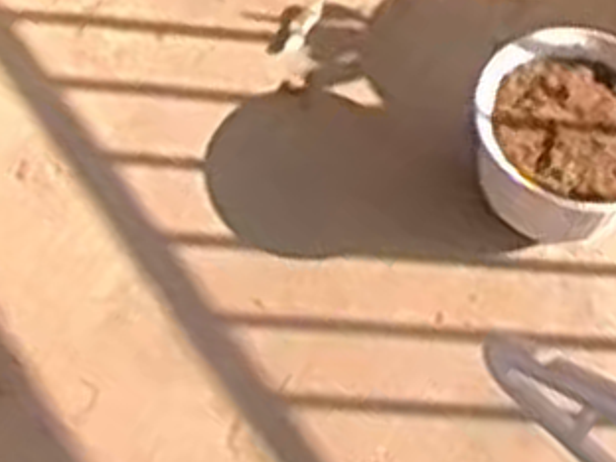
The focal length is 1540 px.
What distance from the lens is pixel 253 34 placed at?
2.023 metres

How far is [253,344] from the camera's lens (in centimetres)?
182.5

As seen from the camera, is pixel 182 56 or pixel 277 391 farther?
pixel 182 56

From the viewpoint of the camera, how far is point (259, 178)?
6.313 ft

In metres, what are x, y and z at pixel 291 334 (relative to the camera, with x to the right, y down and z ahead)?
(-0.020, 0.122, 1.829)

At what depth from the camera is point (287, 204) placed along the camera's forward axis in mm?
1915

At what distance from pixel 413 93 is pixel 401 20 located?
0.358ft

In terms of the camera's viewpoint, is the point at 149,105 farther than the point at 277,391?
Yes

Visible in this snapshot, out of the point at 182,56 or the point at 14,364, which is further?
the point at 182,56

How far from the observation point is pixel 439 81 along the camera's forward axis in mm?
1986

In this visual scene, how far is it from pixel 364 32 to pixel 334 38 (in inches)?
1.67

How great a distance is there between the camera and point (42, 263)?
1.874 meters

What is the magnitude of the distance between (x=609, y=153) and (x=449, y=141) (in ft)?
0.836

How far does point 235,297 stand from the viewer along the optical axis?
1.852m

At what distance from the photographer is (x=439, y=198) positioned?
193.7 cm

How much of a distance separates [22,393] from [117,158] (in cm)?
32.4

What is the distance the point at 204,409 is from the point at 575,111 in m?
0.551

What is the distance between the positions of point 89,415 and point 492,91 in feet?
1.956

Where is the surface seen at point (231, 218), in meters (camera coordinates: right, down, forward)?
(-0.094, -0.016, 1.901)

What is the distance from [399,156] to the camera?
1.955 meters

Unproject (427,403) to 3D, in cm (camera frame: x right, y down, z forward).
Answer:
(13.7, 19.8, 177.6)
